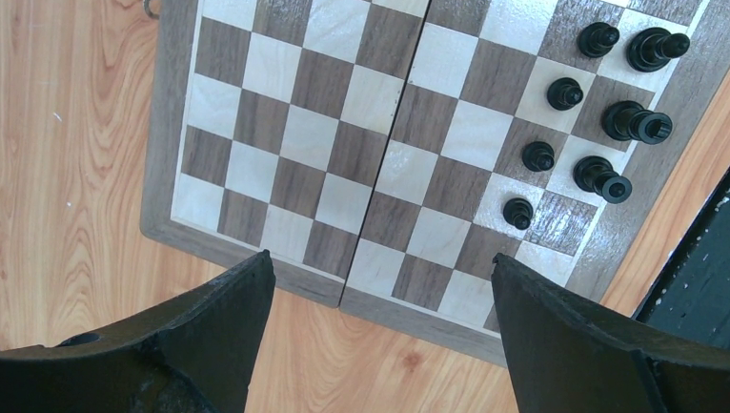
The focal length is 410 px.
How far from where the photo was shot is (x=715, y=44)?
0.18 m

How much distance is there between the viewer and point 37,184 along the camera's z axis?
319mm

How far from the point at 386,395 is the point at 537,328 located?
9.21 inches

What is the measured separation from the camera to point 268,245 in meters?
0.26

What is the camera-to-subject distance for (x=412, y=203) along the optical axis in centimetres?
23.4

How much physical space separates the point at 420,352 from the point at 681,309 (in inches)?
6.65

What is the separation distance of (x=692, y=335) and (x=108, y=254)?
413 millimetres

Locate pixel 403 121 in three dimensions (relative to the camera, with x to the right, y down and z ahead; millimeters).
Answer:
(21, -46, 222)

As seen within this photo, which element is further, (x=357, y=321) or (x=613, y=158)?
(x=357, y=321)

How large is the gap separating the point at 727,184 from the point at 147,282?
393 mm

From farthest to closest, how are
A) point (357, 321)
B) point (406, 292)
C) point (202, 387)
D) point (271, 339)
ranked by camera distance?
1. point (271, 339)
2. point (357, 321)
3. point (406, 292)
4. point (202, 387)

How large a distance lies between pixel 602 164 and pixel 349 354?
8.34 inches

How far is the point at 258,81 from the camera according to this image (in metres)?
0.23

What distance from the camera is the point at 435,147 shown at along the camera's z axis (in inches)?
8.74

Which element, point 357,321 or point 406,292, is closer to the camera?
point 406,292

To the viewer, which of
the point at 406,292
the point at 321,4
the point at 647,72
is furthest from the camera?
the point at 406,292

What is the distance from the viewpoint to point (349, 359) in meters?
0.30

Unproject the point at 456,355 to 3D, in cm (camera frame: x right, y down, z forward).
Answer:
(6.4, 10.5, 28.5)

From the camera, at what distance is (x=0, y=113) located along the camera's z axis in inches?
12.10

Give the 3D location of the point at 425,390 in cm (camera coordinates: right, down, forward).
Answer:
(4.5, 13.6, 29.9)

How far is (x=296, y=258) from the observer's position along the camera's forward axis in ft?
0.85

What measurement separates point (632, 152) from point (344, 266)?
0.558ft

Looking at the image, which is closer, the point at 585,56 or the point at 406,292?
the point at 585,56
